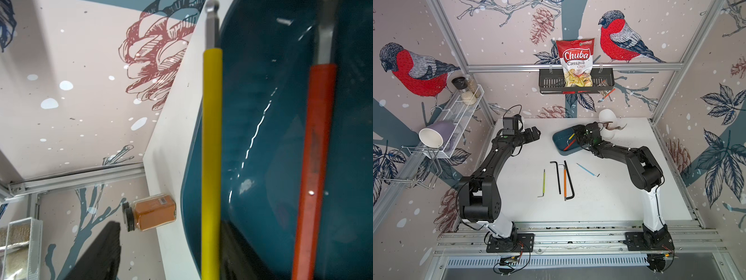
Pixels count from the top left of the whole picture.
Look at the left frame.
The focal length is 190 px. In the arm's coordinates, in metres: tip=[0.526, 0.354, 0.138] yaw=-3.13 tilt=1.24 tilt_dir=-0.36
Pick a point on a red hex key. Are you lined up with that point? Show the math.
Red hex key: at (315, 159)
Where the gripper would land if lowered vertically: (316, 193)
Gap right in the picture ≈ -0.002 m
Gap up in the picture ≈ 0.022 m
Picture right, in the arm's axes = (cos(yaw), sin(yaw)) = (cos(-3.13), sin(-3.13)) = (-1.000, -0.012)
Picture up, in the arm's axes = (-sin(yaw), cos(yaw)) = (0.012, -1.000)
Move = gap right · picture right + gap up · picture up = -0.002 · (-1.000, -0.012) + 0.022 · (0.012, -1.000) = (0.002, -0.022) m
Target = tip + move = (0.526, 0.354) + (0.002, -0.022) = (0.528, 0.332) m
Distance to move = √(0.002² + (-0.022)²) = 0.022 m
Lined up (within 0.02 m)? 0.022 ≥ 0.02, so no
